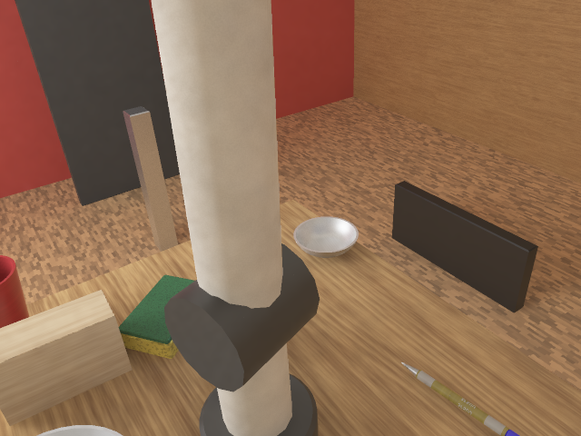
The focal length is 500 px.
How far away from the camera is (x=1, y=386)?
18.04 inches

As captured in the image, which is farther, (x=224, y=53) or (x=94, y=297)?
(x=94, y=297)

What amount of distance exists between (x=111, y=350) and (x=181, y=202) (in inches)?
85.01

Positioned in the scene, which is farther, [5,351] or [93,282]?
[93,282]

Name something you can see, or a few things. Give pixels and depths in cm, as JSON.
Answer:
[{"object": "block", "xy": [59, 356], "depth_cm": 47.8}, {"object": "bowl", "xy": [326, 236], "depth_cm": 71.6}]

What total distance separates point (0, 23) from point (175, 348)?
2.529 m

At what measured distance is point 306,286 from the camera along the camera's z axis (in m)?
0.369

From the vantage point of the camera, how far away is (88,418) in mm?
484

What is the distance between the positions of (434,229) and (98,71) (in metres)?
1.714

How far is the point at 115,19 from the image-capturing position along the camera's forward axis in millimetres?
2357

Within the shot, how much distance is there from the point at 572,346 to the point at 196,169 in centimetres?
174.2

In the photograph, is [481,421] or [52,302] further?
[52,302]

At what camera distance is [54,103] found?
7.728 feet

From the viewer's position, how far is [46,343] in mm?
465

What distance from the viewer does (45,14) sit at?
218.9cm

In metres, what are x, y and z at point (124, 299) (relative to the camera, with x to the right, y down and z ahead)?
(-0.207, 0.102, 0.631)

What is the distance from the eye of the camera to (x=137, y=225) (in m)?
2.446

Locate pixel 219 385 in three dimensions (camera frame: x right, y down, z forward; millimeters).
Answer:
(-51, 120, 362)
